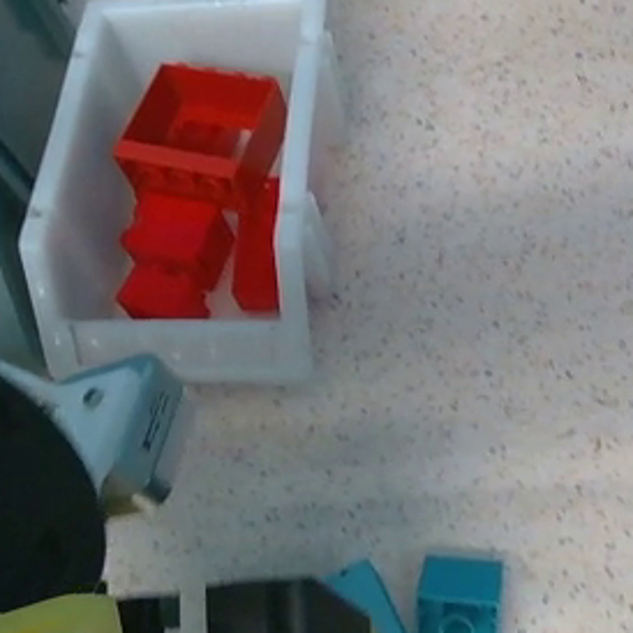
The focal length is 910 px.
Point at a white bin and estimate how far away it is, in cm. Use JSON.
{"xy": [257, 28], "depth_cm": 43.4}
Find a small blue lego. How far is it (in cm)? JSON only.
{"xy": [456, 583], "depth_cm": 34.6}
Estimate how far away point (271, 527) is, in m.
0.389
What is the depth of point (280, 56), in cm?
44.5
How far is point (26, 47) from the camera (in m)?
0.452
